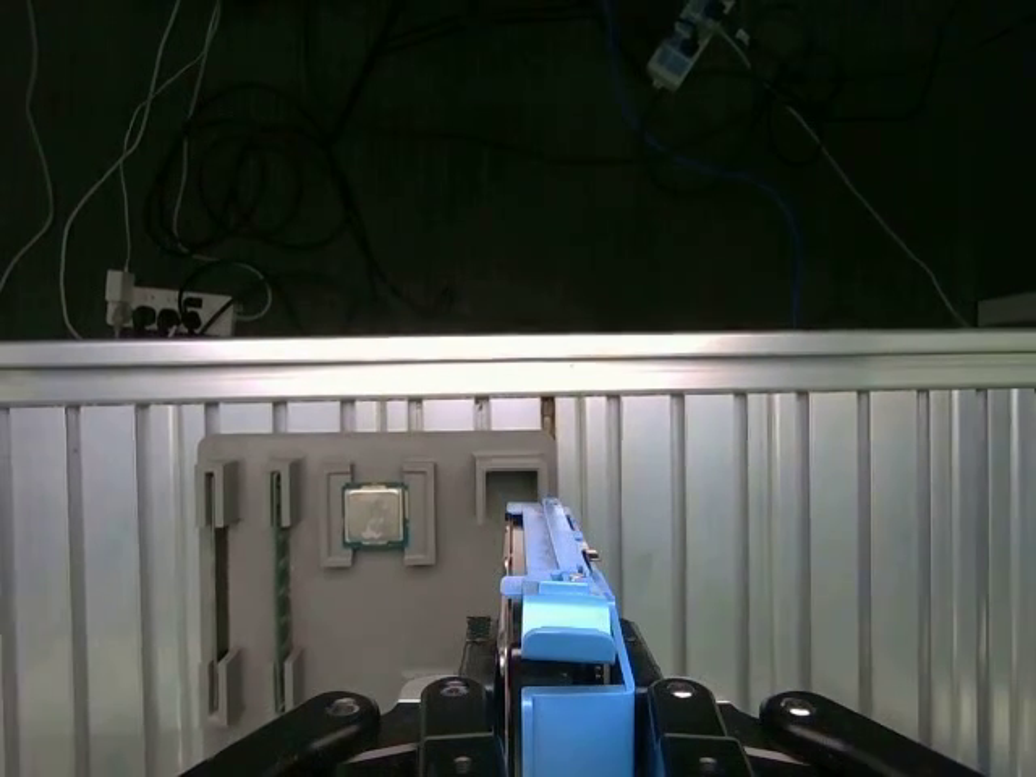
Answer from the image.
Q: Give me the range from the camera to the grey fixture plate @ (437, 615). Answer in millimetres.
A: 374 mm.
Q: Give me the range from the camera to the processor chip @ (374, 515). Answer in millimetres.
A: 361 mm.
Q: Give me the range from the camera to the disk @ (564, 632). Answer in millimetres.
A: 120 mm.
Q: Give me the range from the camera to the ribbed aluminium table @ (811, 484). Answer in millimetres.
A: 397 mm.
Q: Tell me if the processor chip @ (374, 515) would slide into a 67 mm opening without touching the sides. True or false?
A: True.
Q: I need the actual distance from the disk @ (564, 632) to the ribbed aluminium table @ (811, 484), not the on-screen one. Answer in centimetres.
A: 32.7 cm.
